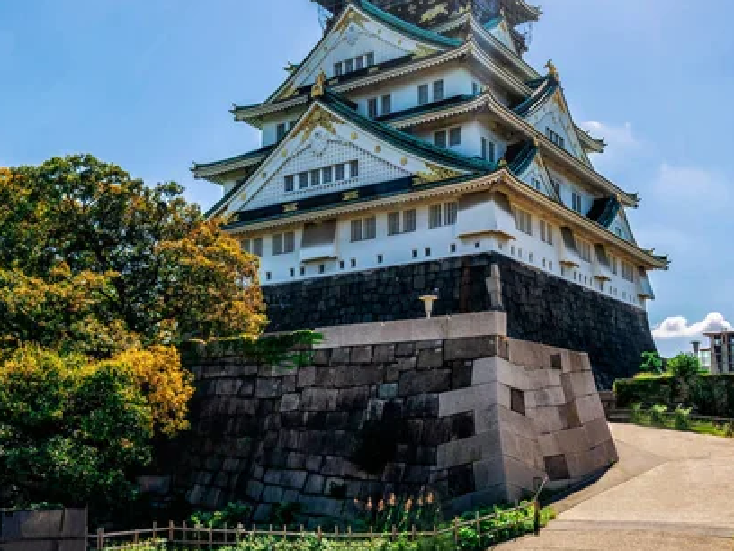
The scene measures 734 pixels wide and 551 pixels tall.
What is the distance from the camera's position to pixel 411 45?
36488 millimetres

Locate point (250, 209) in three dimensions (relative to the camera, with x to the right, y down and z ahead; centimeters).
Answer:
(-488, -278, 3491)

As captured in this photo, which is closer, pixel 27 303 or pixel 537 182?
pixel 27 303

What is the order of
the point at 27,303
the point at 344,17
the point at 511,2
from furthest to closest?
the point at 511,2, the point at 344,17, the point at 27,303

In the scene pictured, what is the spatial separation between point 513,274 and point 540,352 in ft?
36.0

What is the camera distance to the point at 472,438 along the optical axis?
16420mm

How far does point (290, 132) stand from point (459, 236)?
31.0 feet

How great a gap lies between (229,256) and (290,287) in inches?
430

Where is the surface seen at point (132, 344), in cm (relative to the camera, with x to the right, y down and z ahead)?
(-552, 162, 1966)

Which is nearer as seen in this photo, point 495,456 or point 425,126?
point 495,456

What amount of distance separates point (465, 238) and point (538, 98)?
458 inches

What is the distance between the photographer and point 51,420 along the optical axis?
1736 cm

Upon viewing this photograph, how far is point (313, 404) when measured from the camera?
755 inches

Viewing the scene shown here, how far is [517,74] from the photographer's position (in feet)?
134

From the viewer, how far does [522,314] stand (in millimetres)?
29171

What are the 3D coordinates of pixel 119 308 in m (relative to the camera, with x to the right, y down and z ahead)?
(-6.26, 0.84, 21.12)

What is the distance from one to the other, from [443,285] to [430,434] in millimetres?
12428

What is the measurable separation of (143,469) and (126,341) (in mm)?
3501

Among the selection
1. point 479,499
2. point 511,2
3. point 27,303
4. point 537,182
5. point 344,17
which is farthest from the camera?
point 511,2

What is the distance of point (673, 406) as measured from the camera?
29.2 meters

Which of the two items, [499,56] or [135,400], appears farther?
[499,56]

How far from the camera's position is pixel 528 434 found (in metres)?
17.2

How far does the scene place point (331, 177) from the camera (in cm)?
3289
